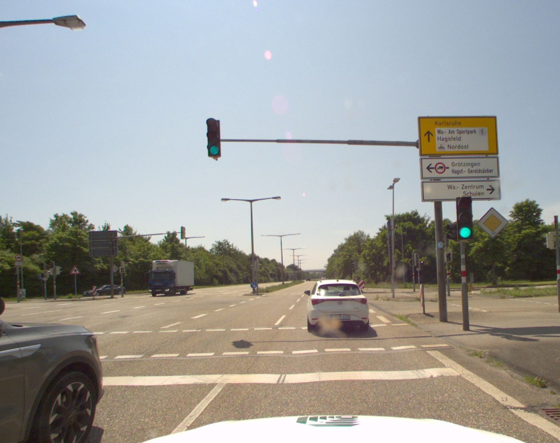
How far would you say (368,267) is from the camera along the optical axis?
58.4 m

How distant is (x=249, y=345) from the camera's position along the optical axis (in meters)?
8.36

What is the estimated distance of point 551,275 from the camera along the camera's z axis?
46.6 meters

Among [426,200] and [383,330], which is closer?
[383,330]

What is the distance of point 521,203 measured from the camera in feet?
159

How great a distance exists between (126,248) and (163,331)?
5444 cm

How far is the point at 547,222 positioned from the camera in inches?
1852

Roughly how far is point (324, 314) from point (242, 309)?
972cm

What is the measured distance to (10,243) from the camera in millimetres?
53359

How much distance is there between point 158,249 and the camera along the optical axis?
7275cm

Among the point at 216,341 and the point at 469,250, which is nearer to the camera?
the point at 216,341

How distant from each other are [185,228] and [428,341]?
31.4 metres

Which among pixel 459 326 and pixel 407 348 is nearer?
pixel 407 348

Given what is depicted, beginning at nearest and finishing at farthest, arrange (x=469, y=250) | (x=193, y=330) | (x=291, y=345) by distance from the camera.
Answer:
(x=291, y=345) < (x=193, y=330) < (x=469, y=250)

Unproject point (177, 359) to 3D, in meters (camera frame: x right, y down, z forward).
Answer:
(-1.95, 2.63, 7.20)

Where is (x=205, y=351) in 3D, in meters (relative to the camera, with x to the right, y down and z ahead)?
(-1.56, 2.68, 7.80)

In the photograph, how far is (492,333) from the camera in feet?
27.5

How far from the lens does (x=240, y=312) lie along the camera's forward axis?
1660 cm

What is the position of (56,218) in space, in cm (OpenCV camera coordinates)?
(-3362, 3, 6183)

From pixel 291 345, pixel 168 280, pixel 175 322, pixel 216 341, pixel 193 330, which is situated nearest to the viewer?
pixel 291 345

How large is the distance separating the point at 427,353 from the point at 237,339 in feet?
15.5

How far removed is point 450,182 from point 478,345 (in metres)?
6.07

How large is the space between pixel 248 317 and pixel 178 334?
13.7ft
